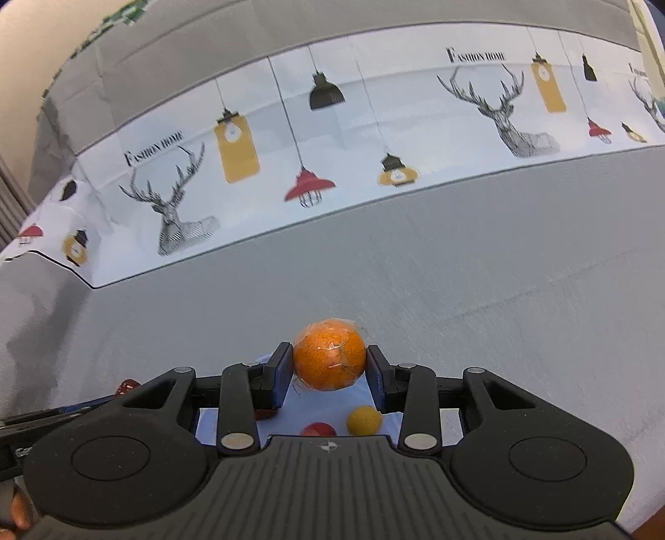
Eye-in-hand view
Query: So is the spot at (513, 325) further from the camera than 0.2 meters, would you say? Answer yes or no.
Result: yes
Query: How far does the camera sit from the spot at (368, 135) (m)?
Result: 0.456 meters
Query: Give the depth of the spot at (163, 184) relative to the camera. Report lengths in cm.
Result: 49.3 centimeters
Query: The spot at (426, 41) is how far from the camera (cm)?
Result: 39.6 centimeters
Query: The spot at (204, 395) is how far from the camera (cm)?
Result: 8.6 centimeters
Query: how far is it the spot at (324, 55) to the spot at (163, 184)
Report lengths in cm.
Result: 36.1 centimeters
